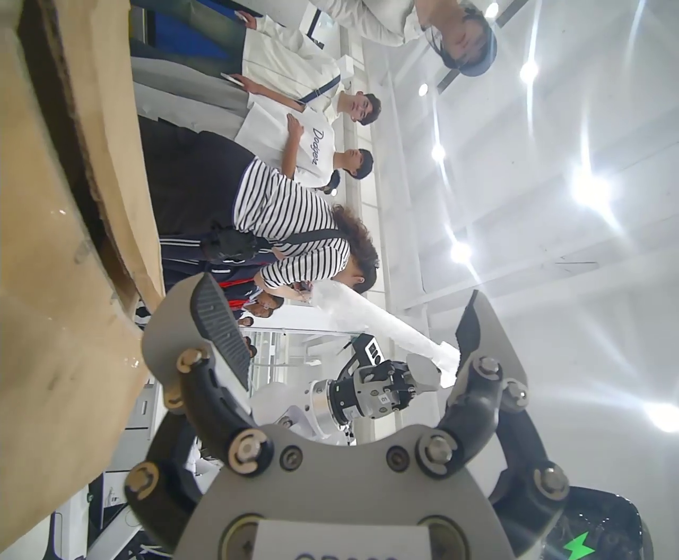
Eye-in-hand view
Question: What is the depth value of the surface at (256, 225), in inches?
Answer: It's roughly 31 inches from the lens.

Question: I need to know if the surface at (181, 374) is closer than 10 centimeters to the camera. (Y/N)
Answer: Y

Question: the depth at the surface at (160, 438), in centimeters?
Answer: 7 centimeters from the camera.

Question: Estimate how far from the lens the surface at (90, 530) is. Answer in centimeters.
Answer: Maybe 113 centimeters.

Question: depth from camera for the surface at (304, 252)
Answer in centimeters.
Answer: It's roughly 88 centimeters from the lens.

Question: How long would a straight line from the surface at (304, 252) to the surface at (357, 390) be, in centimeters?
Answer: Straight line: 61 centimeters.

